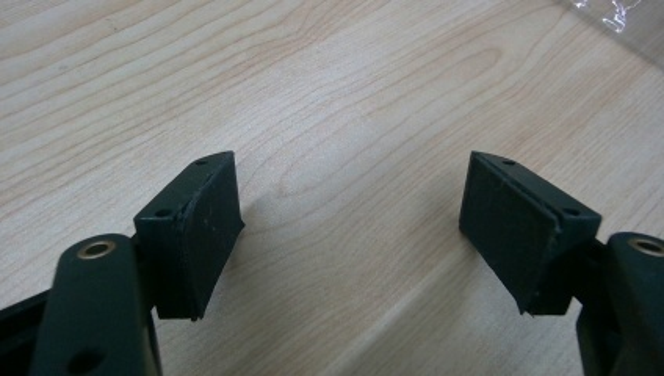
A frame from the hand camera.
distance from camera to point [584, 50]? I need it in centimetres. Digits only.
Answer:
13.7
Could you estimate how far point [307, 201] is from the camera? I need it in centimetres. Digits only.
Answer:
10.7
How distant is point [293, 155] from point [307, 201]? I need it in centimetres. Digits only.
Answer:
1.7
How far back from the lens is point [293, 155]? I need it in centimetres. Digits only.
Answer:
11.4
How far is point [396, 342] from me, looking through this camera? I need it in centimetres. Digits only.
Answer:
9.1
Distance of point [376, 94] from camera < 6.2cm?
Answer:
No
